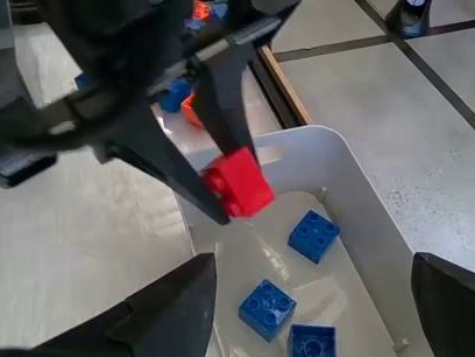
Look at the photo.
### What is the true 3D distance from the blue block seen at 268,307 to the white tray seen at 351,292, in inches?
My estimate is 2.9 in.

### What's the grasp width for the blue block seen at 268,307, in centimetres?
Around 3.2 cm across.

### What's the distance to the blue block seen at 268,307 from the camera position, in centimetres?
27.9 cm or so.

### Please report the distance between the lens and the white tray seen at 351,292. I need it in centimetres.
Depth: 31.0 cm.

